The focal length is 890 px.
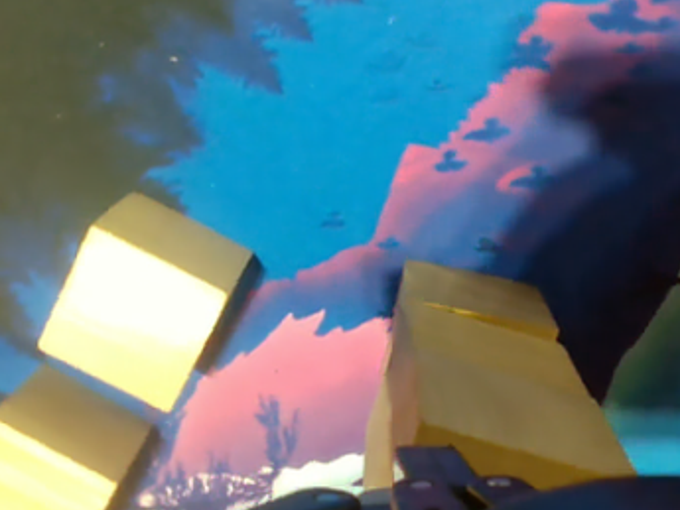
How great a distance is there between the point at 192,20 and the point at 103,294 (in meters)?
0.121

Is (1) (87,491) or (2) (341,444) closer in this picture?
(1) (87,491)

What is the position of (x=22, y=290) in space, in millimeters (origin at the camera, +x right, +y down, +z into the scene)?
(-148, 17, 407)

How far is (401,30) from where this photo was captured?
1.210 feet

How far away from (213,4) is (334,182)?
9.0 cm

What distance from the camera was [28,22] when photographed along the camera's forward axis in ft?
1.230

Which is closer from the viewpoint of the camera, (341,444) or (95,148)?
(95,148)

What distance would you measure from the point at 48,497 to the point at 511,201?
0.233m

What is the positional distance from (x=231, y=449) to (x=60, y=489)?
0.086 meters

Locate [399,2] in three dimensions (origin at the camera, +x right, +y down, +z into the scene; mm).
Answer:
(24, -103, 366)

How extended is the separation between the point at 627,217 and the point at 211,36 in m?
0.191

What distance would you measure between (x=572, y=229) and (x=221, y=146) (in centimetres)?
15.4

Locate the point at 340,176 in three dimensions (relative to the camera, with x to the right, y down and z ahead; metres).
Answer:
(0.000, -0.034, 0.386)

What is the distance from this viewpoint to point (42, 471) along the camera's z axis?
1.202 feet

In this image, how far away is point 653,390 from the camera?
406 mm

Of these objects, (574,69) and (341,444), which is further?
(341,444)

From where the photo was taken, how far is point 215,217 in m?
0.393

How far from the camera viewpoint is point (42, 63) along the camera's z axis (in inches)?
14.93

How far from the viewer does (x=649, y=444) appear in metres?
0.412

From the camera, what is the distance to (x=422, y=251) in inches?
15.46

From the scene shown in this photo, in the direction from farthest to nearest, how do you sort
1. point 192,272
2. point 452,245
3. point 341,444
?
point 341,444 > point 452,245 > point 192,272

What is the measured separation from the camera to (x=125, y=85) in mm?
380

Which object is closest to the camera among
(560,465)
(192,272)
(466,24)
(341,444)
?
(560,465)
